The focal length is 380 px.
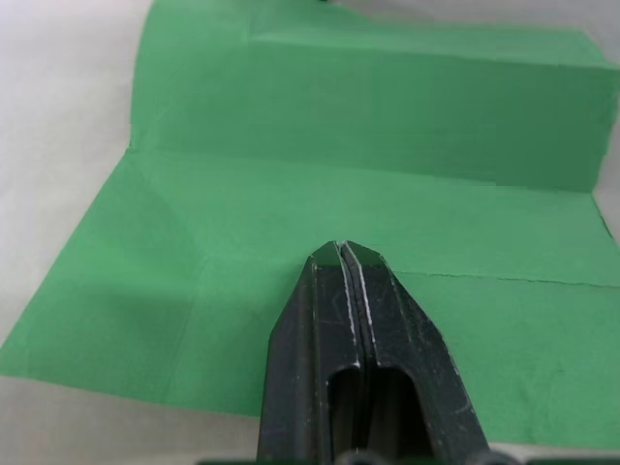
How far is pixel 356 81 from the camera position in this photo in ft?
0.382

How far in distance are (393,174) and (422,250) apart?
0.028 metres

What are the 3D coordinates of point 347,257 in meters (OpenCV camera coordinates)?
(0.008, 0.006, 0.085)

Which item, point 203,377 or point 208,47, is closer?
point 203,377

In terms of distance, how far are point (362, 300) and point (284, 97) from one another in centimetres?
7.6

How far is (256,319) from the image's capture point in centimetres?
9.2

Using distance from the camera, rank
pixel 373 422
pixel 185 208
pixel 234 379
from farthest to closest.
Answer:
pixel 185 208, pixel 234 379, pixel 373 422

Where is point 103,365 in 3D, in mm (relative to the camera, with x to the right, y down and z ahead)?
(-45, 30, 83)

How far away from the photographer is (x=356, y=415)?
0.061m

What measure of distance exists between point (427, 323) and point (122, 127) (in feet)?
0.352

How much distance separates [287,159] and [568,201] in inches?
3.41

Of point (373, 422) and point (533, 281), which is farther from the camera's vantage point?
point (533, 281)

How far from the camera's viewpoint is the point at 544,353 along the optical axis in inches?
3.44

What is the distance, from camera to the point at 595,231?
109 millimetres

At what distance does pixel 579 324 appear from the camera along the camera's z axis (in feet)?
0.301

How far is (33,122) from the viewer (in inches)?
4.76

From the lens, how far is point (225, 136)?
0.121 meters

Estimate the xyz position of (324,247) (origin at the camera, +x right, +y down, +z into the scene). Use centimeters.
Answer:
(0.4, 0.4, 9.3)

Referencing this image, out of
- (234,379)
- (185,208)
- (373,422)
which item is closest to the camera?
(373,422)

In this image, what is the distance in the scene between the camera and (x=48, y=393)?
79 mm

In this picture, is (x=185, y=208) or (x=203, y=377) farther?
(x=185, y=208)

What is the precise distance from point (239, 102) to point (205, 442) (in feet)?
0.307

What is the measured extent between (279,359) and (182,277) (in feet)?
0.151
